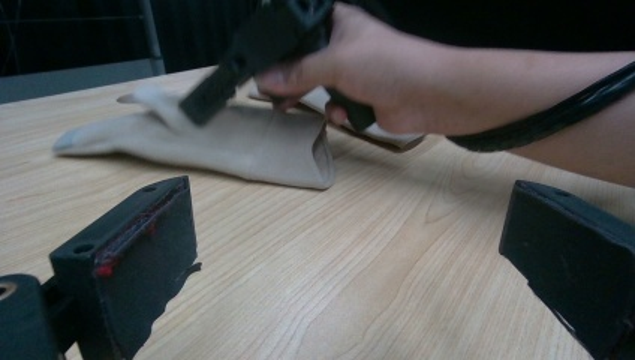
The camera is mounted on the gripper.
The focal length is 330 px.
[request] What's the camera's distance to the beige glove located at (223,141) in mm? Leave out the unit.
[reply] 265
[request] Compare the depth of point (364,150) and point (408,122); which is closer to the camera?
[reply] point (408,122)
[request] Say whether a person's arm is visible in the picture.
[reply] Yes, a person's arm is visible.
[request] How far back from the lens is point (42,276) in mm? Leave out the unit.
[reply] 166
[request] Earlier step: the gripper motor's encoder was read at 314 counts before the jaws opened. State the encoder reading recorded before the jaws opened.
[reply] 314 counts
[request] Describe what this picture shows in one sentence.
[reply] A person's hand holds a dark handheld device over beige, glove-like items on a light wooden table, with two dark gripper jaws in the foreground.
